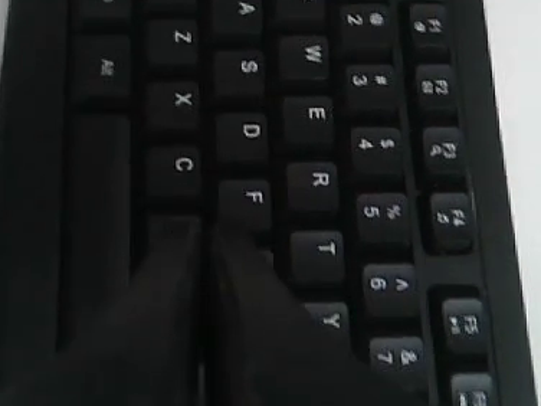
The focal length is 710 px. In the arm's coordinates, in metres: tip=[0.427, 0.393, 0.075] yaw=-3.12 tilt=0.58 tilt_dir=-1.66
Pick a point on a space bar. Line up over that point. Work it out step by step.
Space bar: pixel (98, 185)
Where the gripper would land: (170, 293)
Error right in the image ≈ -0.021 m
Error up in the image ≈ 0.028 m
Image right, in the arm's axes = (cos(yaw), sin(yaw)) = (cos(-3.12), sin(-3.12)) = (-1.000, -0.022)
Image up, in the arm's axes = (-sin(yaw), cos(yaw)) = (0.022, -1.000)
Move = error right × image right + error up × image up = -0.021 × (-1.000, -0.022) + 0.028 × (0.022, -1.000) = (0.022, -0.028) m
Goal = tip + move = (0.427, 0.393) + (0.022, -0.028) = (0.449, 0.365) m
Length of the move = √(0.022² + (-0.028)²) = 0.036 m
Lined up already (within 0.02 m)? 0.036 ≥ 0.02, so no
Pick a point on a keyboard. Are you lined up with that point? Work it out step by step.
Keyboard: pixel (255, 53)
Where the gripper would land: (170, 293)
Error right in the image ≈ 0.021 m
Error up in the image ≈ 0.068 m
Image right, in the arm's axes = (cos(yaw), sin(yaw)) = (cos(-3.12), sin(-3.12)) = (-1.000, -0.022)
Image up, in the arm's axes = (-sin(yaw), cos(yaw)) = (0.022, -1.000)
Move = error right × image right + error up × image up = 0.021 × (-1.000, -0.022) + 0.068 × (0.022, -1.000) = (-0.020, -0.068) m
Goal = tip + move = (0.427, 0.393) + (-0.020, -0.068) = (0.407, 0.325) m
Length of the move = √((-0.020)² + (-0.068)²) = 0.071 m
Lined up (within 0.02 m)? 0.071 ≥ 0.02, so no
